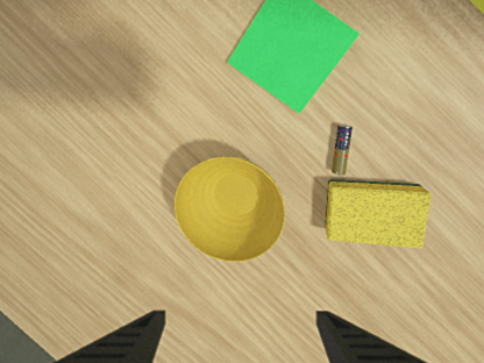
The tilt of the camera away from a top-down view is 22°.
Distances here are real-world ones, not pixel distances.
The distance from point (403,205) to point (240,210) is 0.169 m.
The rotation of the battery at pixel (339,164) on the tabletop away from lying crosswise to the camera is 87°.
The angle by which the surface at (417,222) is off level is 0°.
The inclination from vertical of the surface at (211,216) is 47°.
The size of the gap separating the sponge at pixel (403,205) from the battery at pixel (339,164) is 0.008 m.
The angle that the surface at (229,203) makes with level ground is 0°.
